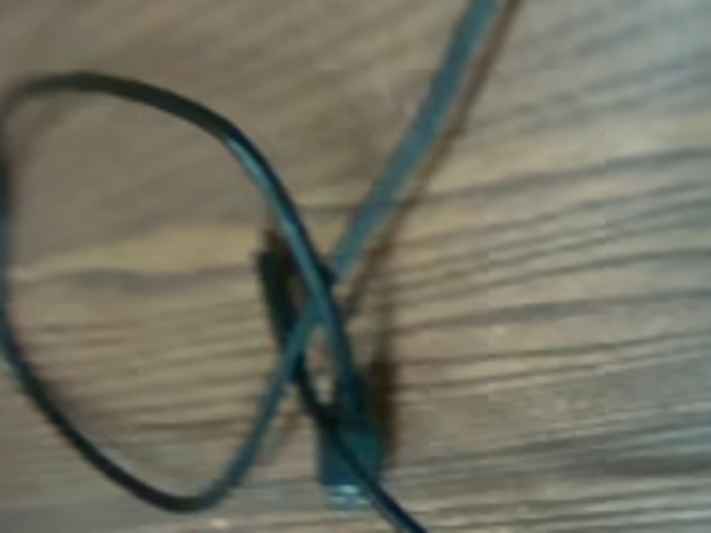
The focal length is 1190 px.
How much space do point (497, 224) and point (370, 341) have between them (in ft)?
0.163

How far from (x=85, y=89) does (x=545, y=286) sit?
13.5 centimetres

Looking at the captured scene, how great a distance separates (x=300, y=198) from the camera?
0.303 metres

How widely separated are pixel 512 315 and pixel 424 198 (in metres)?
0.035

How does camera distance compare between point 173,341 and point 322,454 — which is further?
point 173,341

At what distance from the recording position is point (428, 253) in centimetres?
28.8

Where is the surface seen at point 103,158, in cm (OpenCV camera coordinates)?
(-6.4, -2.9, 33.1)

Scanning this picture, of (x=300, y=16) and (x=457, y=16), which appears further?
(x=300, y=16)

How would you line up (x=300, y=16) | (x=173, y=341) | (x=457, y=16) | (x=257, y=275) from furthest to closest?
(x=173, y=341) → (x=257, y=275) → (x=300, y=16) → (x=457, y=16)

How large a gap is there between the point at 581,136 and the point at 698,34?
0.116 ft

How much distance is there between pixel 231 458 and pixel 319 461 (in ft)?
0.093

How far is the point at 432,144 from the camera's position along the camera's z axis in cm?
27.9

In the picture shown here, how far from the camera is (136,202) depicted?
12.99 inches

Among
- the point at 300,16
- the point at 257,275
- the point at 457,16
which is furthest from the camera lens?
the point at 257,275

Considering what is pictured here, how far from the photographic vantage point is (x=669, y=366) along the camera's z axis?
26.4 centimetres

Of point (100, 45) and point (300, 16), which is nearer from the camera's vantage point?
point (300, 16)

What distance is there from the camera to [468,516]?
0.304 metres

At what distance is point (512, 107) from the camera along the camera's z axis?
0.873 feet

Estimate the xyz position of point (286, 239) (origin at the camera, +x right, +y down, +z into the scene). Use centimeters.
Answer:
(-1.5, -0.7, 30.0)

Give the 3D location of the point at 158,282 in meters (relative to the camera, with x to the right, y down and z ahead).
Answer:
(-0.051, 0.004, 0.334)

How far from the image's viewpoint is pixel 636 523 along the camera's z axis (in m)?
0.280

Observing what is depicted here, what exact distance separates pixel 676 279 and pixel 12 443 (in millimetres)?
218

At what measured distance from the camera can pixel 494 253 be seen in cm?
27.9
